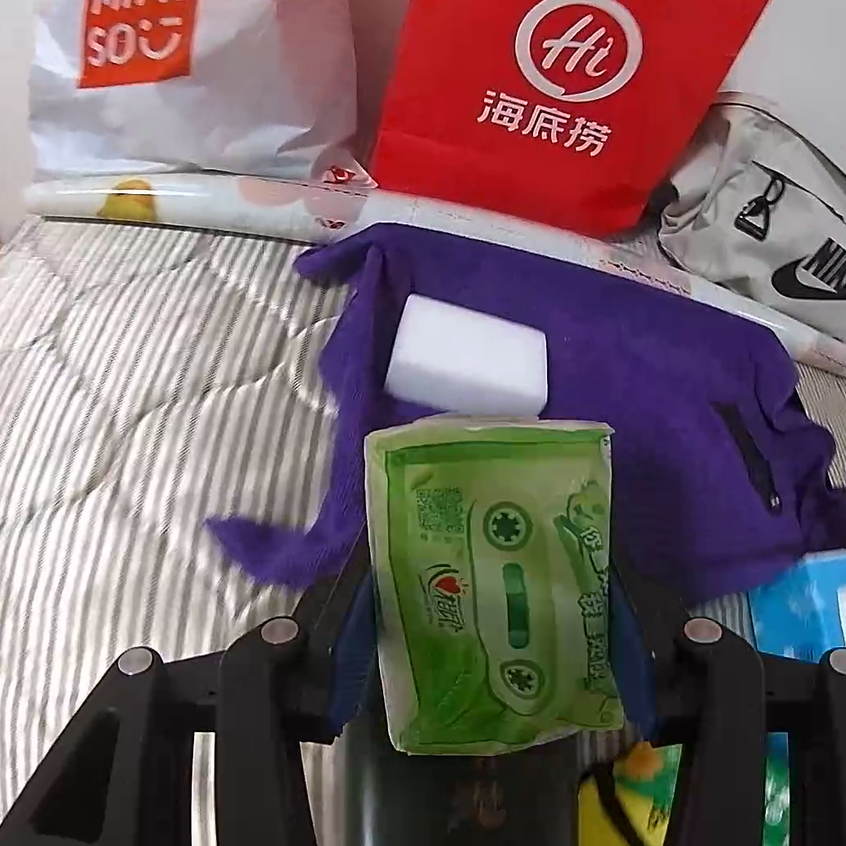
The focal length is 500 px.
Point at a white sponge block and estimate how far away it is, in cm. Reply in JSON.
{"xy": [470, 371], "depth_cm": 24.6}
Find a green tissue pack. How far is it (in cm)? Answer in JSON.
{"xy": [498, 574], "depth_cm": 9.4}
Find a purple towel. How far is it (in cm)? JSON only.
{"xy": [662, 413], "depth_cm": 32.3}
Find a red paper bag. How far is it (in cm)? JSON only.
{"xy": [563, 52], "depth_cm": 26.8}
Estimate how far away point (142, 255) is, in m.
0.256
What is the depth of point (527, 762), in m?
0.132
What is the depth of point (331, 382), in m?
0.239
